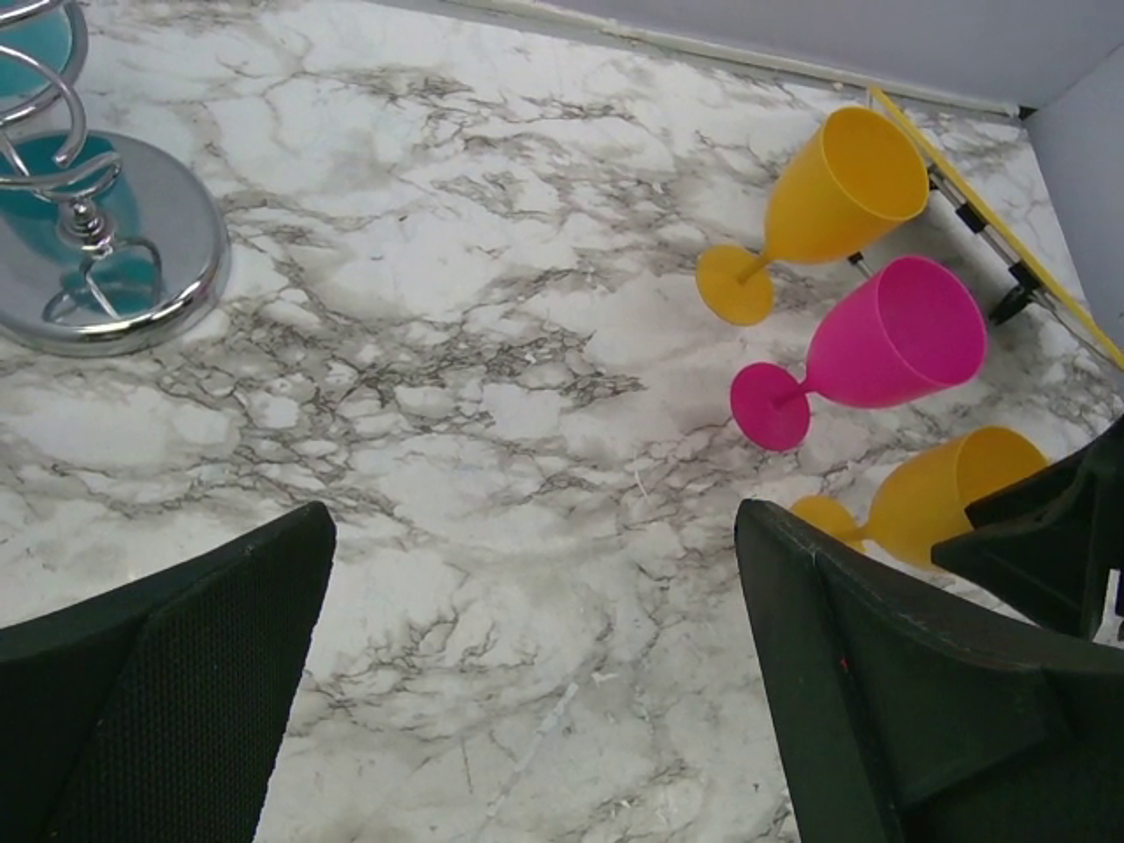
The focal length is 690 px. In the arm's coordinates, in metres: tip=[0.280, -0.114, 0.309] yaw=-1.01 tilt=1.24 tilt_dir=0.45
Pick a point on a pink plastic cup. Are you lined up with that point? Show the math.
Pink plastic cup: pixel (875, 352)
Going straight down, the gripper lands at: (396, 621)
Gap right in the picture ≈ 0.246 m
Gap up in the picture ≈ 0.145 m
Picture right, in the arm's axes = (cos(yaw), sin(yaw)) = (cos(-1.01), sin(-1.01)) = (0.532, -0.847)
Picture up, in the arm's axes = (-sin(yaw), cos(yaw)) = (0.847, 0.532)
Move = gap right * picture right + gap up * picture up = 0.246 * (0.532, -0.847) + 0.145 * (0.847, 0.532) = (0.254, -0.131) m
Goal = tip + move = (0.280, -0.114) + (0.254, -0.131) = (0.534, -0.245) m
Distance to move = sqrt(0.254^2 + (-0.131)^2) = 0.286 m
Lined up (within 0.02 m)? 0.286 >= 0.02, so no
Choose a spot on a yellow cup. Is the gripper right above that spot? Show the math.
Yellow cup: pixel (919, 504)
Going straight down, the gripper lands at: (396, 621)
Gap right in the picture ≈ 0.281 m
Gap up in the picture ≈ 0.061 m
Picture right, in the arm's axes = (cos(yaw), sin(yaw)) = (cos(-1.01), sin(-1.01)) = (0.532, -0.847)
Picture up, in the arm's axes = (-sin(yaw), cos(yaw)) = (0.847, 0.532)
Move = gap right * picture right + gap up * picture up = 0.281 * (0.532, -0.847) + 0.061 * (0.847, 0.532) = (0.201, -0.206) m
Goal = tip + move = (0.280, -0.114) + (0.201, -0.206) = (0.481, -0.320) m
Distance to move = sqrt(0.201^2 + (-0.206)^2) = 0.288 m
Lined up (within 0.02 m)? 0.288 >= 0.02, so no
